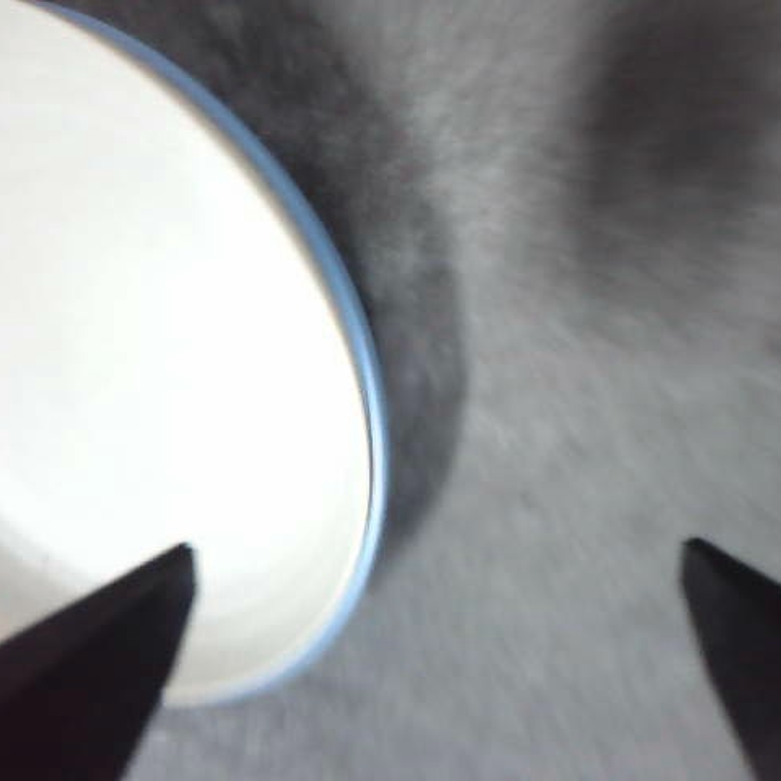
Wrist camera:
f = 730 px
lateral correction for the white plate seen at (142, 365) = left
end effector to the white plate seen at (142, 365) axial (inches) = 3.8
